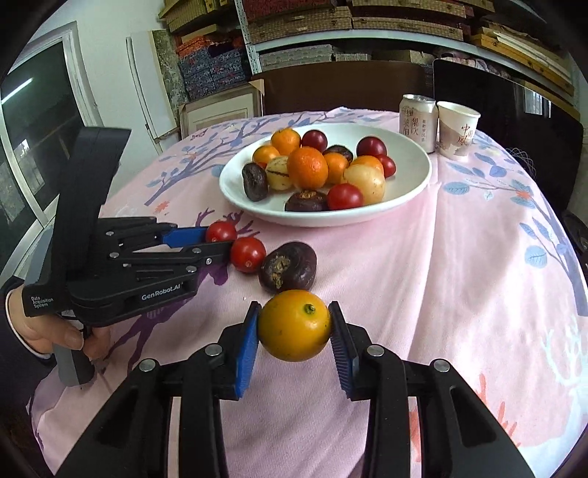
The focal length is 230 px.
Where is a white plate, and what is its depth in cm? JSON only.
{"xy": [413, 163], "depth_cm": 23.4}
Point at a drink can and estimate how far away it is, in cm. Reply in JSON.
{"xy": [419, 113], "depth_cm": 25.1}
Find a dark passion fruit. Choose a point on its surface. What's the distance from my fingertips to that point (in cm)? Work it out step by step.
Where the fingertips would meet: at (297, 313), depth ~ 12.9 cm
Dark passion fruit: at (289, 267), depth ~ 16.4 cm
Ahead = object depth - fingertip depth = 16.4 - 12.9 = 3.5 cm
Right of the fingertips ~ -0.6 cm
Down from the fingertips ~ -2.4 cm
Straight-line distance = sqrt(ahead**2 + right**2 + down**2) = sqrt(3.5**2 + (-0.6)**2 + (-2.4)**2) = 4.3 cm
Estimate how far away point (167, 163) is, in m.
0.46
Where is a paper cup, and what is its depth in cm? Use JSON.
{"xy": [458, 121], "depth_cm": 22.1}
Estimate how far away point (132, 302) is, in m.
0.10
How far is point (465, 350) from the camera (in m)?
0.11
